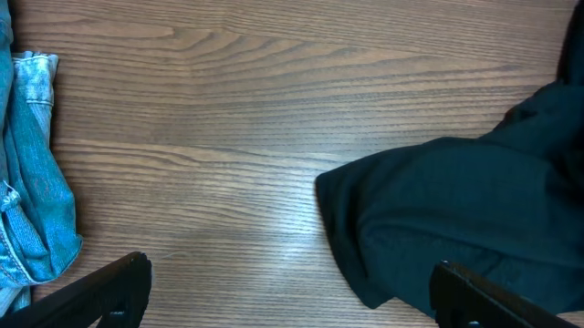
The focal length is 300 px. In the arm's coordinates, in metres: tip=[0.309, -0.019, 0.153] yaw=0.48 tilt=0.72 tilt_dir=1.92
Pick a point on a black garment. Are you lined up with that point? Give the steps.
Black garment: at (471, 201)
Going straight down, the gripper lands at: (269, 253)
Offset right in the picture ≈ 0.178 m
Offset up in the picture ≈ 0.045 m
Picture right, in the arm's axes = (cos(yaw), sin(yaw)) = (cos(0.48), sin(0.48)) = (0.887, 0.462)
Picture up, in the arm's axes = (-sin(yaw), cos(yaw)) = (-0.462, 0.887)
Move = offset right × picture right + offset up × picture up = 0.178 × (0.887, 0.462) + 0.045 × (-0.462, 0.887) = (0.137, 0.122) m
New position = tip + move = (0.309, -0.019) + (0.137, 0.122) = (0.446, 0.103) m
Distance to move = √(0.137² + 0.122²) = 0.183 m
Lined up (within 0.02 m)? 0.183 ≥ 0.02, so no
